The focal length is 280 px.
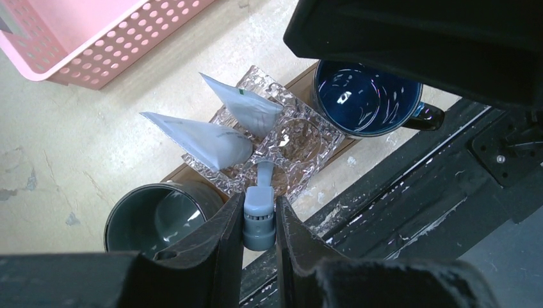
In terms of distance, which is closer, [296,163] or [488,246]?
[296,163]

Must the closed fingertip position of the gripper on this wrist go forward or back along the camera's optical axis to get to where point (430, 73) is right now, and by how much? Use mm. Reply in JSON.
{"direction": "back", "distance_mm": 71}

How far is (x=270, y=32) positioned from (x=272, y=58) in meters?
0.033

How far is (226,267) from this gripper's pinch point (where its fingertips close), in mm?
68

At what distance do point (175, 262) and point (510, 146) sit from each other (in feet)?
1.309

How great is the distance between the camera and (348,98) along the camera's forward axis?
0.308 m

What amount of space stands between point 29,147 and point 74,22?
6.57 inches

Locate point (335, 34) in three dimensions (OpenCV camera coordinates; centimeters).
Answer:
(1.9, -3.9, 8.8)

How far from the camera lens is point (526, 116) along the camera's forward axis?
322 millimetres

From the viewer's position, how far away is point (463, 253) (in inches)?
12.87

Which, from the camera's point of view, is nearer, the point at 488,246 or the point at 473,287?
the point at 473,287

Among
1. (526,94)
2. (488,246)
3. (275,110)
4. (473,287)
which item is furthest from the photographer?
(488,246)

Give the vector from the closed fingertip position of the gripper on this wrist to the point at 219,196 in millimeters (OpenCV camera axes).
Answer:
(-54, 21, 155)

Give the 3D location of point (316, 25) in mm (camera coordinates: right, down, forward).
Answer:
(13, -41, 87)

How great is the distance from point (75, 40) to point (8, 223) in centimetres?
24.5

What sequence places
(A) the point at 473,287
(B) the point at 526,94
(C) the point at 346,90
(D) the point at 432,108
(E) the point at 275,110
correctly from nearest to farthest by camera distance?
(A) the point at 473,287 < (B) the point at 526,94 < (E) the point at 275,110 < (D) the point at 432,108 < (C) the point at 346,90

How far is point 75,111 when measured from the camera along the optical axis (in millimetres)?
344

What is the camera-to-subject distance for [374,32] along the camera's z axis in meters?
0.081

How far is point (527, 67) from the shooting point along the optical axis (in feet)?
0.205

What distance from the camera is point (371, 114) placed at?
0.301m

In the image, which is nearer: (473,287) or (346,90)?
(473,287)

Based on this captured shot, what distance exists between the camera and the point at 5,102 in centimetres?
34.6

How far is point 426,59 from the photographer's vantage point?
0.256ft

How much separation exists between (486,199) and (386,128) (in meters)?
0.205

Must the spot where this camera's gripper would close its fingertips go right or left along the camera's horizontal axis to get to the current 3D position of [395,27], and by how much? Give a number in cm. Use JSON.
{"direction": "right", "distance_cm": 4.1}

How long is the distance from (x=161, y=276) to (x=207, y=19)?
35.9cm

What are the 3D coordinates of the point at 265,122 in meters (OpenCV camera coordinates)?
(-0.007, -0.023, 0.194)
